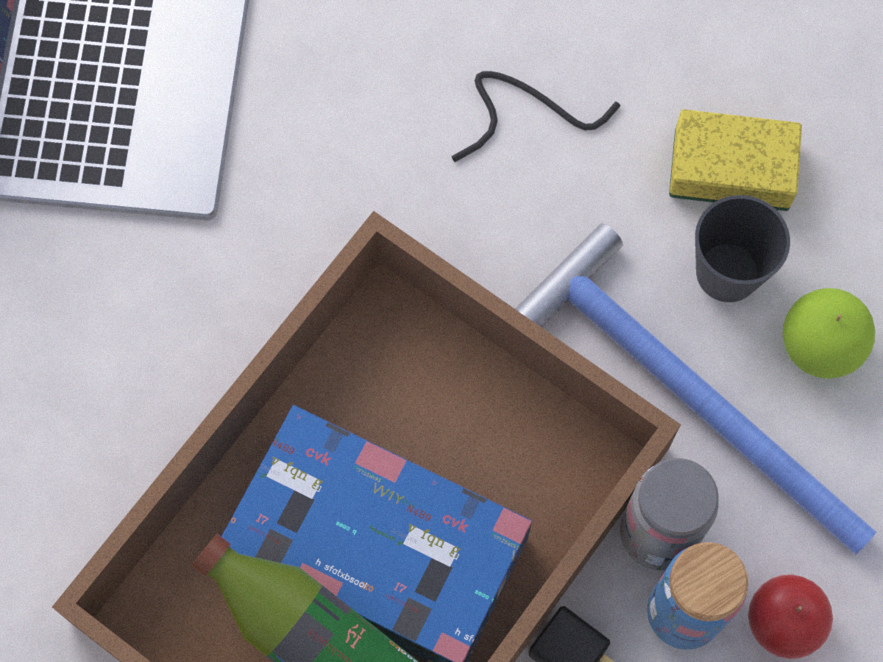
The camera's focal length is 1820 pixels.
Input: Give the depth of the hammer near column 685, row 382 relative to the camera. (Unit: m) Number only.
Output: 1.47
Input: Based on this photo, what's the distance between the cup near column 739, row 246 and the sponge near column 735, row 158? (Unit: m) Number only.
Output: 0.07
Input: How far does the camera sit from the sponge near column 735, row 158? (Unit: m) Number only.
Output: 1.52
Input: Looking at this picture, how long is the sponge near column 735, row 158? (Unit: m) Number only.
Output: 0.11
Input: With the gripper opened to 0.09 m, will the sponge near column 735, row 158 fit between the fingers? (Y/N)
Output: Y
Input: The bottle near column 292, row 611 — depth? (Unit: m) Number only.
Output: 1.32
